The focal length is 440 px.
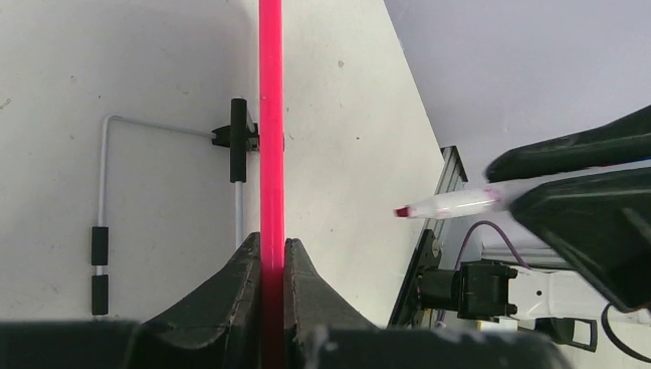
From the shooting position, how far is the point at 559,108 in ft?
2.40

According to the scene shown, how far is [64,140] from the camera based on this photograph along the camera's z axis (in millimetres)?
268

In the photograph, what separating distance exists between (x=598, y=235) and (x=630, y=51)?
619 millimetres

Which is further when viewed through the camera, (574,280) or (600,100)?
(600,100)

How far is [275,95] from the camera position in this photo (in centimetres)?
11.8

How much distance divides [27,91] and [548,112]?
29.05 inches

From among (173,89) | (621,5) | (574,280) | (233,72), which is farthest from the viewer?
(621,5)

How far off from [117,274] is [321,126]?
0.29 metres

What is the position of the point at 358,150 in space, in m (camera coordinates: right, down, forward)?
(0.042, -0.045, 0.578)

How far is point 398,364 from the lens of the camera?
32mm

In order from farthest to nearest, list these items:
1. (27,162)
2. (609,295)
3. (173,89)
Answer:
(173,89) > (27,162) > (609,295)

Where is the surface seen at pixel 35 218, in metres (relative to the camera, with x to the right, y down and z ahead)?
(-0.177, 0.021, 0.251)

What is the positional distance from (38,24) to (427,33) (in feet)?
1.96

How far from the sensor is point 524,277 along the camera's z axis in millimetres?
581

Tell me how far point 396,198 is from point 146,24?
1.451 feet

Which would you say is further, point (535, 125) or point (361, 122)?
point (535, 125)

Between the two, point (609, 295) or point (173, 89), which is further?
point (173, 89)

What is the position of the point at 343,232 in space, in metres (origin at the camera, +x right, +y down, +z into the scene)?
(0.021, 0.059, 0.538)

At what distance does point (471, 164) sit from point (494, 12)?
0.30m

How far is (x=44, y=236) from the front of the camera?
9.99 inches

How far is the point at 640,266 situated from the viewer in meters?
0.17

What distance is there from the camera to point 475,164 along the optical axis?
87.5cm

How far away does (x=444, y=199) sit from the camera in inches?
5.69
